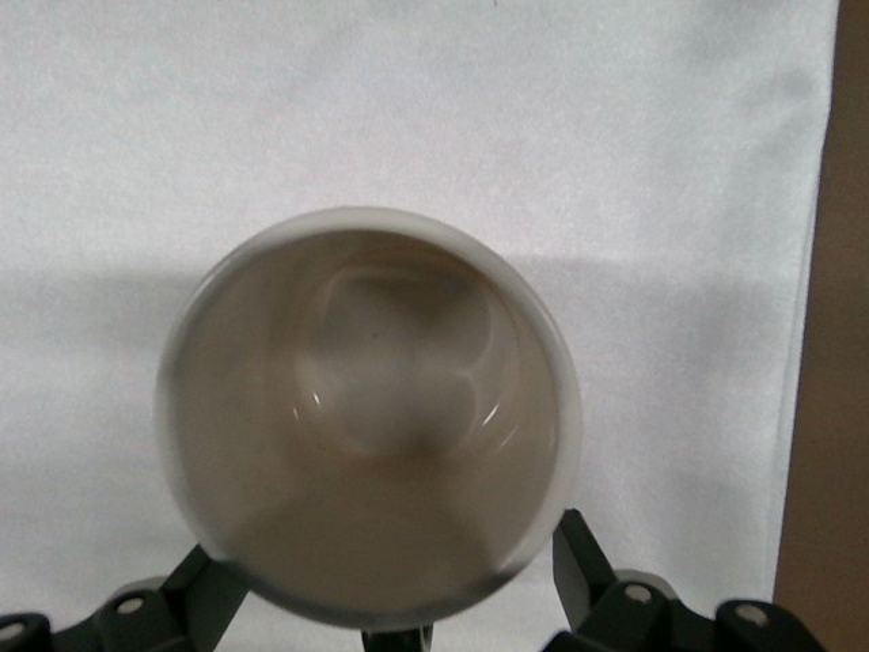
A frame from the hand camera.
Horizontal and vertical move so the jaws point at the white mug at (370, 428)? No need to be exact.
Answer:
left 12 mm, up 23 mm
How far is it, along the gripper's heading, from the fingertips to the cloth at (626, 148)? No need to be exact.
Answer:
24 mm
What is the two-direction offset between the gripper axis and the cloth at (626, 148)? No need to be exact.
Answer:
right 74 mm, up 118 mm
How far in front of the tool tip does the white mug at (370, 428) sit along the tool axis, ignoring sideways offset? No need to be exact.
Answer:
21 mm
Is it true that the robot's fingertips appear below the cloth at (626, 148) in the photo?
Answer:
yes
